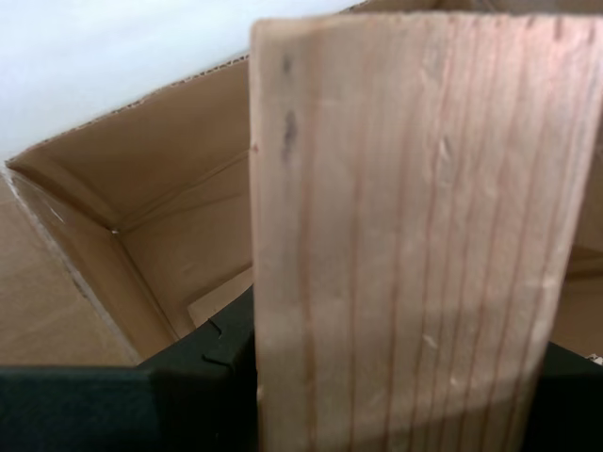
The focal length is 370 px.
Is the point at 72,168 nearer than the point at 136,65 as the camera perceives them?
Yes

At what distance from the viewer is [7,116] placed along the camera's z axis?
238mm

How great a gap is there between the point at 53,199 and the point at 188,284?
100 mm

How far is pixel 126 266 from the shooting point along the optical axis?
0.21 metres

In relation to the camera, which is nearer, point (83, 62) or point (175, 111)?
point (175, 111)

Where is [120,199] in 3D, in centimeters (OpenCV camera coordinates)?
(-10.6, -1.6, 20.5)

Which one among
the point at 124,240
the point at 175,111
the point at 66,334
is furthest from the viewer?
the point at 124,240

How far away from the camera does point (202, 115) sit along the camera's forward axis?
0.18m

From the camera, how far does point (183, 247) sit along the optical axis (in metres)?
0.23

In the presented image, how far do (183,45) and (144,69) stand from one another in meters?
0.03

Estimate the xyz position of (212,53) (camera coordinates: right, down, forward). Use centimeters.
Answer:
(-7.2, -13.0, 27.2)

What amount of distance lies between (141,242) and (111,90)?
111mm

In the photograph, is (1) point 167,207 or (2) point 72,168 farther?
(1) point 167,207

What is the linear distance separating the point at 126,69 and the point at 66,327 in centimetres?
20.7

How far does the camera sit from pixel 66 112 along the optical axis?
0.24 metres

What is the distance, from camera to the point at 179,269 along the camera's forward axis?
23.2cm

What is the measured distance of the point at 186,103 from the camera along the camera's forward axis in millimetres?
163

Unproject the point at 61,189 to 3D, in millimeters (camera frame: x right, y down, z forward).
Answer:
(-107, -16, 157)

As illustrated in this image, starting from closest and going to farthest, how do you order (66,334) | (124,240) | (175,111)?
(66,334)
(175,111)
(124,240)

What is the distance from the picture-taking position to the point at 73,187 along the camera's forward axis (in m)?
0.17

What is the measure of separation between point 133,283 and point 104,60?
0.17m

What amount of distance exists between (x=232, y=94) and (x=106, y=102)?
127 millimetres

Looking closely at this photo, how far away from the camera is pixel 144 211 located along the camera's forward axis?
0.23 m
